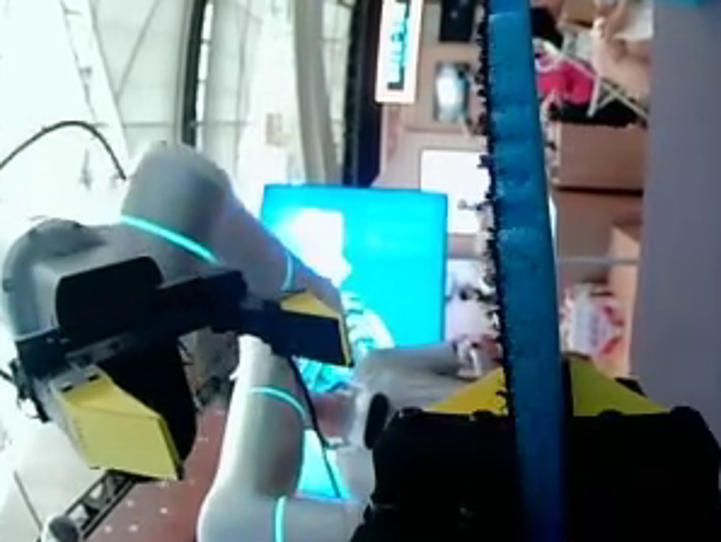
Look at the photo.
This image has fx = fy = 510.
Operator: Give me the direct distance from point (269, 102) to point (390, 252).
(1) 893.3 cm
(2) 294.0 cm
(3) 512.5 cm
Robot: (3) 512.5 cm
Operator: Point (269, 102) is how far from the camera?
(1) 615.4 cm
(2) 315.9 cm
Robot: (1) 615.4 cm
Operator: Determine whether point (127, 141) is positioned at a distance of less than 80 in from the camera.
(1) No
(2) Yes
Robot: (1) No
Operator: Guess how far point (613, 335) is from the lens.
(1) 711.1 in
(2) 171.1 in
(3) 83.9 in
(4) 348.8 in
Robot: (3) 83.9 in
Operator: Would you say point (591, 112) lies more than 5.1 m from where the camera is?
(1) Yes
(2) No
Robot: (2) No
